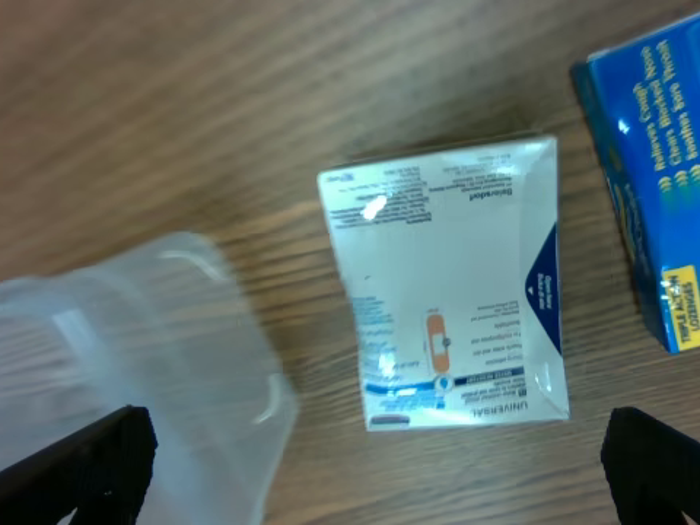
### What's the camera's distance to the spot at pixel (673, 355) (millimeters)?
199 millimeters

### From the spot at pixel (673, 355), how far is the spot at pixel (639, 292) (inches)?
1.5 inches

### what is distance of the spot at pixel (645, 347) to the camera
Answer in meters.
0.200 meters

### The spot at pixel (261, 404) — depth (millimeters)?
251 millimeters

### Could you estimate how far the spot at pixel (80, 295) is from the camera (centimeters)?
24.9 centimeters

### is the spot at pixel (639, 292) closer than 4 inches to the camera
no

